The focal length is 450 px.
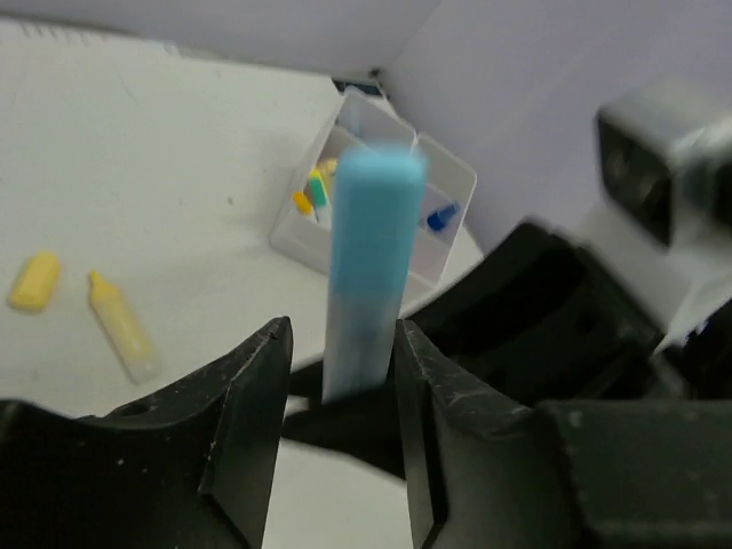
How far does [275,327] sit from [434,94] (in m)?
0.775

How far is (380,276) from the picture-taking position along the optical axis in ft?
0.434

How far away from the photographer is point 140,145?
0.485 meters

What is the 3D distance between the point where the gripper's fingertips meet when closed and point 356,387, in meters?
0.027

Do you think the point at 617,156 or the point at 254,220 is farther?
the point at 254,220

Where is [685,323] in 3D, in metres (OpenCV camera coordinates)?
(0.108, 0.015, 0.147)

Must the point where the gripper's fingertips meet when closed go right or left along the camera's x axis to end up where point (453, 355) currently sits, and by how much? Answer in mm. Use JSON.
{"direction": "right", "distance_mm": 44}

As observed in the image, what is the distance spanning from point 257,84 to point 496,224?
444 mm

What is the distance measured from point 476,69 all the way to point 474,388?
769mm

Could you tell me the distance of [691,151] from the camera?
0.414ft

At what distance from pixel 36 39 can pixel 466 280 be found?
0.557 m

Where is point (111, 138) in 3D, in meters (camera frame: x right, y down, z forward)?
(-0.259, -0.147, 0.469)

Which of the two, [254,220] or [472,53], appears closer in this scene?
[254,220]

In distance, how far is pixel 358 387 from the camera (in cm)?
16.3

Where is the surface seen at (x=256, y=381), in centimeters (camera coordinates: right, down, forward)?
(-2.1, 2.1, 9.2)

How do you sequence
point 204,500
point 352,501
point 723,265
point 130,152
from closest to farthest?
point 204,500, point 723,265, point 352,501, point 130,152

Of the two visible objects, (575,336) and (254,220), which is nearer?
(575,336)

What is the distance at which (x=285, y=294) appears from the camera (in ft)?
1.622

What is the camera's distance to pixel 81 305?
37.5 centimetres

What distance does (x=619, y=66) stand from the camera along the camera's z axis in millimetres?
598

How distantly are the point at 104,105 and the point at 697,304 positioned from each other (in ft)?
1.811

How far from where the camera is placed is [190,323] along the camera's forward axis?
42.0 centimetres

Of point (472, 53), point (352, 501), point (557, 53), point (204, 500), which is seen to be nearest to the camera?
point (204, 500)

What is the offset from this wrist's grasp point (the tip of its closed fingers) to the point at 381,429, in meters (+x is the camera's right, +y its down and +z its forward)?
(0.014, 0.038, 0.013)

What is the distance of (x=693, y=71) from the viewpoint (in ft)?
1.790

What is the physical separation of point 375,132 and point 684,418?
526mm

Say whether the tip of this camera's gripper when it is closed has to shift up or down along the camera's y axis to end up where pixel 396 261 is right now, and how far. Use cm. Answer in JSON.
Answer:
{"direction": "up", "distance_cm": 2.2}
